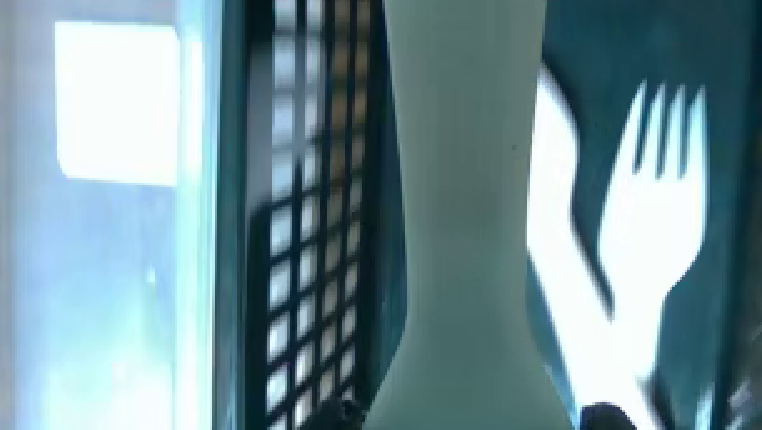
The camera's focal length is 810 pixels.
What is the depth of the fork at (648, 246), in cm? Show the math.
True span ≈ 8.0 cm
Edges: (626, 357), (681, 85)
Apparent span = √((681 − 626)² + (357 − 85)²) = 278 px
Depth = focal length × true span ÷ apparent span = 810 × 8.0 ÷ 278 = 23.3 cm
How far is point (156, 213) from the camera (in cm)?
25.7
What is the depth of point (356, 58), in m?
0.212
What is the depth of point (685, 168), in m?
0.228
